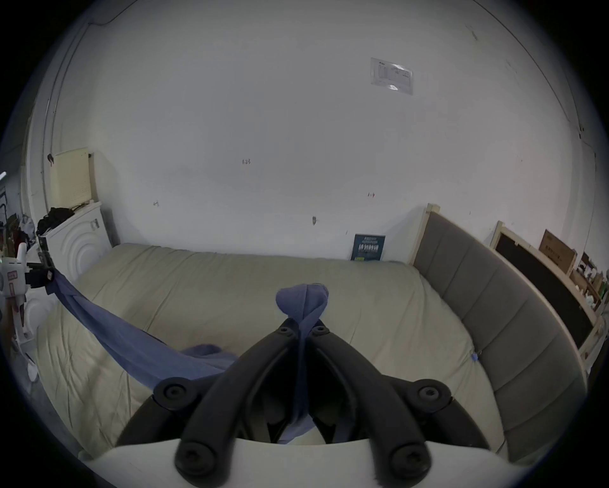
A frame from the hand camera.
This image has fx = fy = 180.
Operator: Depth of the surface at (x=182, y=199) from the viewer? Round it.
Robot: 86 centimetres
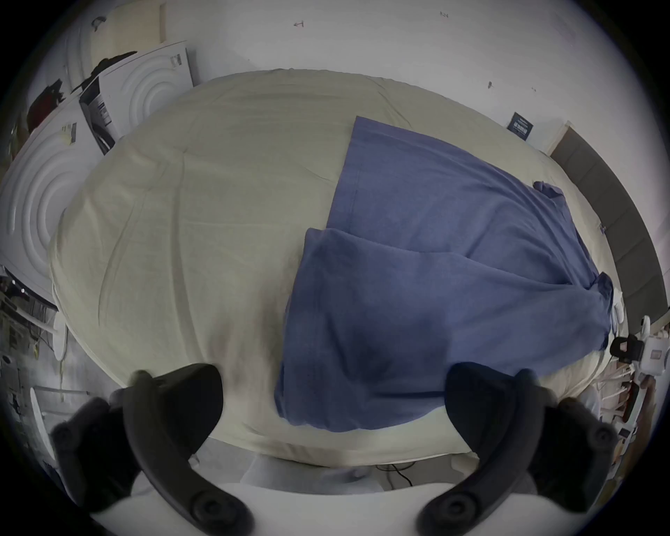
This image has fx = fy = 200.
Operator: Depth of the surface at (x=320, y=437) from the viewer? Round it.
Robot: 11 centimetres
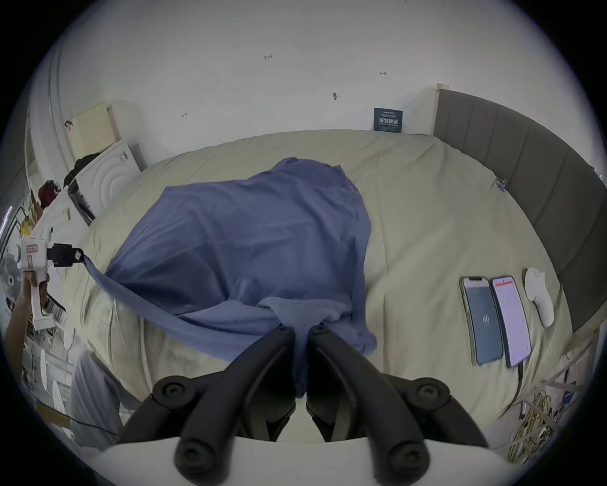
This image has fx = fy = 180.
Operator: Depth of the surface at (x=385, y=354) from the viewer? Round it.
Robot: 18 centimetres
